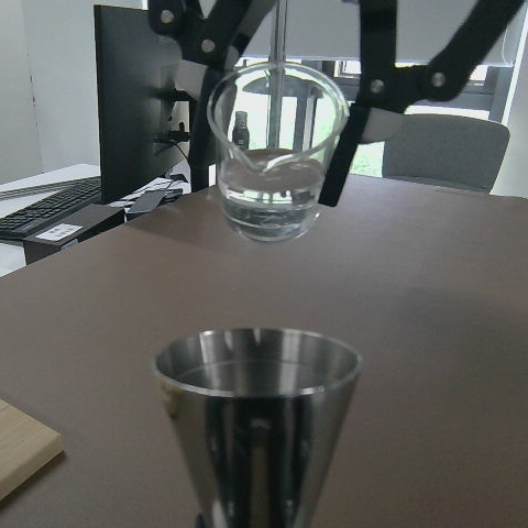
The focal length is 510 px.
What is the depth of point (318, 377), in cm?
12.5
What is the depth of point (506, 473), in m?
0.397
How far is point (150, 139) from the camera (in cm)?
101.1
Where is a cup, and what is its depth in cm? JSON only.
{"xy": [271, 175], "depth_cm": 22.2}
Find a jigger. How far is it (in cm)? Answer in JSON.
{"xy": [261, 428], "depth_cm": 9.5}
